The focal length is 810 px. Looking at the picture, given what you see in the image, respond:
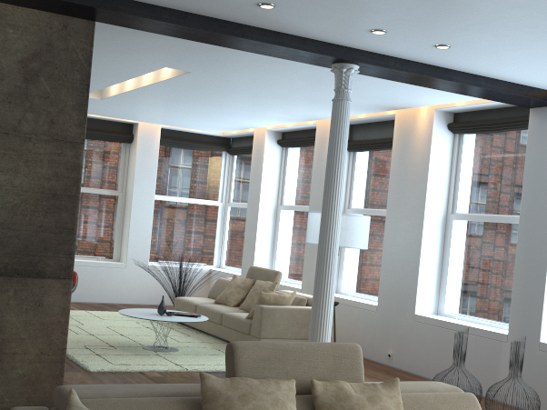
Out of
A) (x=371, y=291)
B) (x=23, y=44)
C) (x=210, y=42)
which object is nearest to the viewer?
(x=23, y=44)

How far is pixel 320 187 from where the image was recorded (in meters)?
11.1

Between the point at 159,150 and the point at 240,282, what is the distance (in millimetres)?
3797

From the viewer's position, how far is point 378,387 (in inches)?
164

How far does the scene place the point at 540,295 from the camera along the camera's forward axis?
7701 millimetres

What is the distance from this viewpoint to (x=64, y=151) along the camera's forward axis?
581 cm

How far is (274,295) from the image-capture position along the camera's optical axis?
945 cm

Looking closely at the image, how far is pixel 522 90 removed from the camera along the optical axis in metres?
7.44

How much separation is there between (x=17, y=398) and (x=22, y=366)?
232 mm

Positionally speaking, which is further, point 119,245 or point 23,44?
point 119,245

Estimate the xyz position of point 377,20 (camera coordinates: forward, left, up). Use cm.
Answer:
(563, -71, 126)

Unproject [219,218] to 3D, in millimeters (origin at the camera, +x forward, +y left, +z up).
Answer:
(14324, 966, -244)

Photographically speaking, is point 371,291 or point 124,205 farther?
point 124,205

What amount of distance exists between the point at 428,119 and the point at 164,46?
3.57m

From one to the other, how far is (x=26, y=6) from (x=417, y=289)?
5463mm

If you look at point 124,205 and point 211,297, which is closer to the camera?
point 211,297

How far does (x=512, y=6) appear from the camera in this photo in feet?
16.6

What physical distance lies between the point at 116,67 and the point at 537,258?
456 cm

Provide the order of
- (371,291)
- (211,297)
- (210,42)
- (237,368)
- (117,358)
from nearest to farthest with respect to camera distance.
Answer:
(237,368)
(210,42)
(117,358)
(371,291)
(211,297)

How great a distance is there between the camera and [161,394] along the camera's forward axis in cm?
376

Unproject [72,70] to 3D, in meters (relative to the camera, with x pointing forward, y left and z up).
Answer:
(5.82, 1.46, 0.98)

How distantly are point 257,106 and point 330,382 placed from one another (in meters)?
6.51

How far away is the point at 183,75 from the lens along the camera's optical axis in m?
8.42
